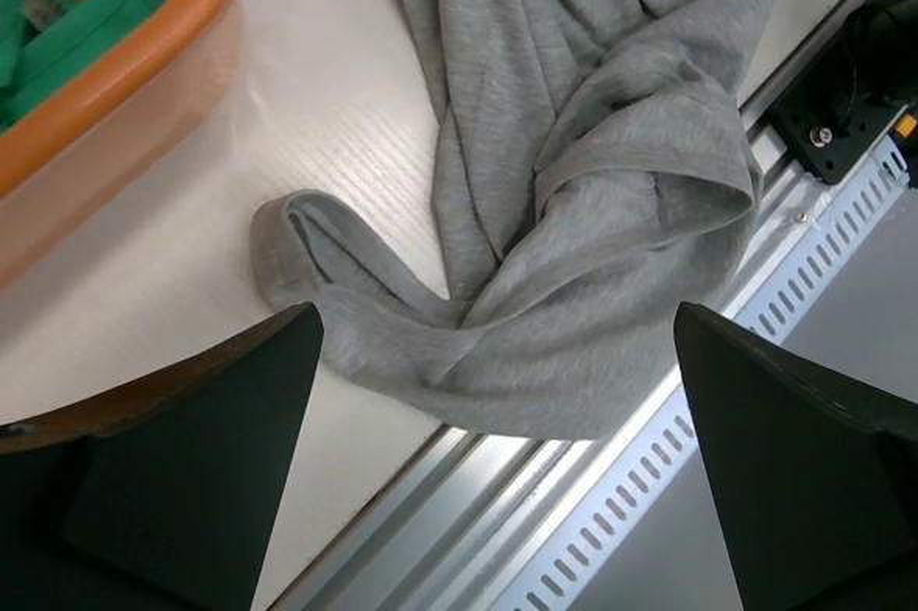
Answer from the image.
Input: Compared with the left side of the image, does the right side show less or more of the orange basket at (91, 111)?
Output: less
Input: If the camera panned right, would the orange basket at (91, 111)'s distance from the centre of the view grow?
Output: yes
